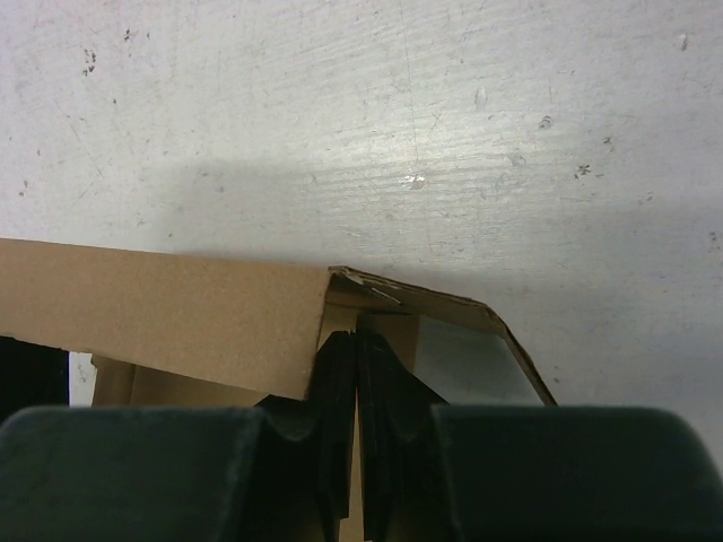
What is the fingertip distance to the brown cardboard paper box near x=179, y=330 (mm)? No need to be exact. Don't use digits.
Seventy millimetres

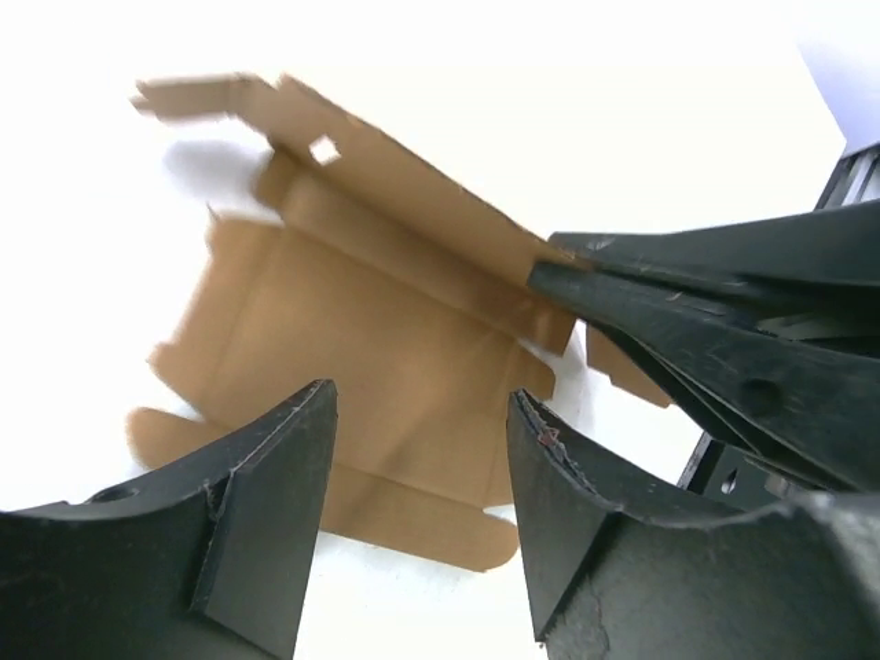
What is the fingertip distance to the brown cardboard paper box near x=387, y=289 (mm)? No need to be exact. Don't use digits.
Ninety-one millimetres

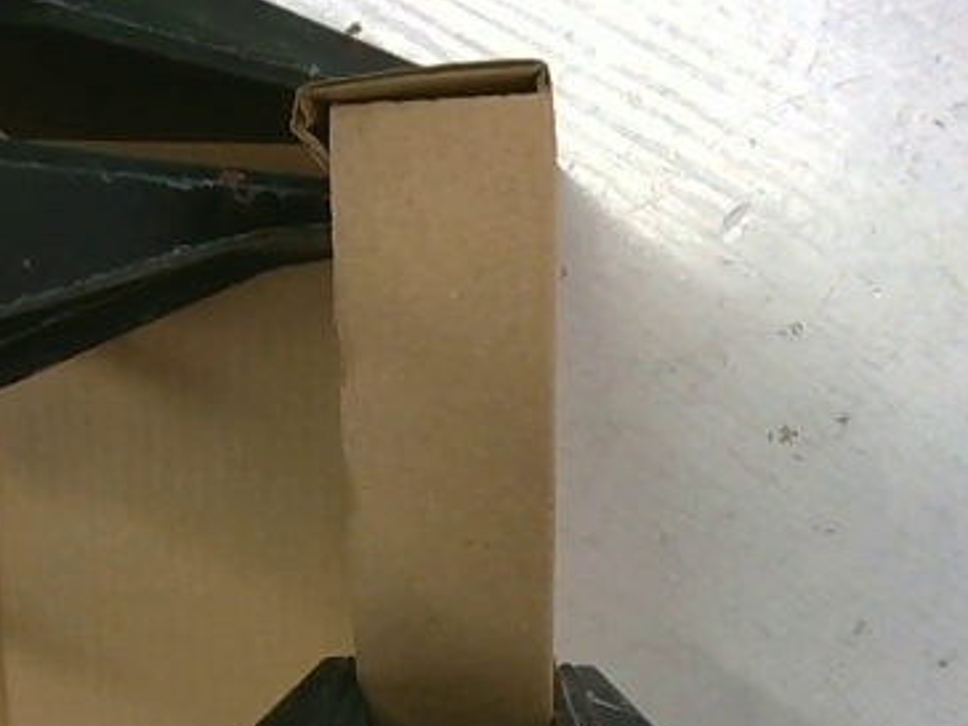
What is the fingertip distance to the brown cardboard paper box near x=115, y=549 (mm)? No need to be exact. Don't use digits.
Eighty-three millimetres

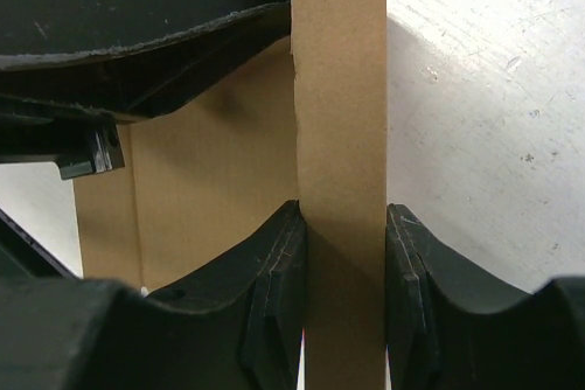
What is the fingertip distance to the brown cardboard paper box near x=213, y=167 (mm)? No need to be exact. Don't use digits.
Eighty millimetres

